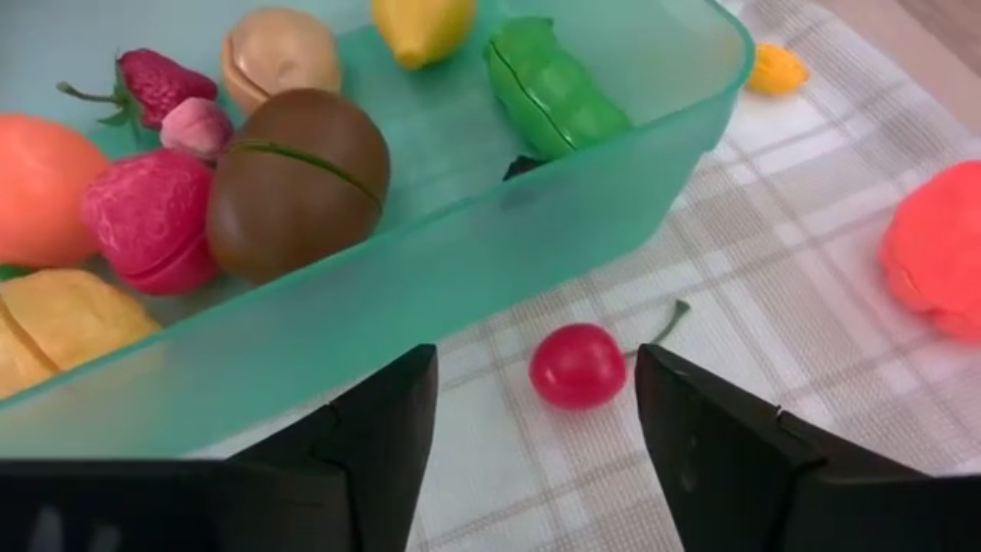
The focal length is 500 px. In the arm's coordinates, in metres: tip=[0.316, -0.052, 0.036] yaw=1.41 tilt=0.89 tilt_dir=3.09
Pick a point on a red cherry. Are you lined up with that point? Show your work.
Red cherry: at (578, 365)
Where the gripper would land if lowered vertically: (546, 406)
Error right in the picture ≈ 0.010 m
Error up in the picture ≈ 0.009 m
Picture right, in the arm's axes = (cos(yaw), sin(yaw)) = (cos(1.41), sin(1.41)) = (0.160, 0.987)
Picture up, in the arm's axes = (-sin(yaw), cos(yaw)) = (-0.987, 0.160)
Move = error right × picture right + error up × picture up = 0.010 × (0.160, 0.987) + 0.009 × (-0.987, 0.160) = (-0.007, 0.011) m
New position = tip + move = (0.316, -0.052) + (-0.007, 0.011) = (0.309, -0.041) m
Length of the move = √((-0.007)² + 0.011²) = 0.013 m
Lined up (within 0.02 m)? 0.013 < 0.02, so yes
